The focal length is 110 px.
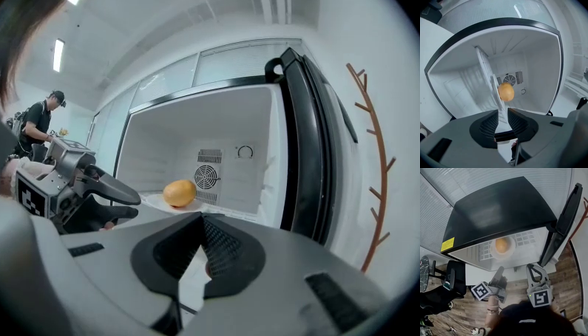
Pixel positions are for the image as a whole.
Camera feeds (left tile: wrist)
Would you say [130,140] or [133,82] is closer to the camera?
[130,140]

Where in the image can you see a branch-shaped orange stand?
(383, 168)

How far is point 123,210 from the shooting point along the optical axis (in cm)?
14.9

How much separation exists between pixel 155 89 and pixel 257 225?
5.004ft

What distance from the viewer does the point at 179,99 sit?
0.190 metres

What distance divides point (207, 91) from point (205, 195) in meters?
0.302

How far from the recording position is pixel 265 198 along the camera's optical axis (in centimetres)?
19.7

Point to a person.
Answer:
[38, 122]

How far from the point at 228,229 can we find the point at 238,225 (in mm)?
11

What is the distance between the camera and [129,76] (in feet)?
4.660

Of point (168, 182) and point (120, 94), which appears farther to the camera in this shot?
point (120, 94)

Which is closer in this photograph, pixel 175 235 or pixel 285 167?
pixel 175 235

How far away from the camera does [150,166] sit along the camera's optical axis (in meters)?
0.352

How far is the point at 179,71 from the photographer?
0.928 m

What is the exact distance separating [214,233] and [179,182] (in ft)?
0.573

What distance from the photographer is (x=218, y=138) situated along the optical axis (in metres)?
0.366

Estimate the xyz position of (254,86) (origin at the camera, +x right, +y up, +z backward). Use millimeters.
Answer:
(69, 123, -139)

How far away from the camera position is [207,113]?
0.759 ft

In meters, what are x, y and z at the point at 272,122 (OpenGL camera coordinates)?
(0.097, 0.069, -0.155)
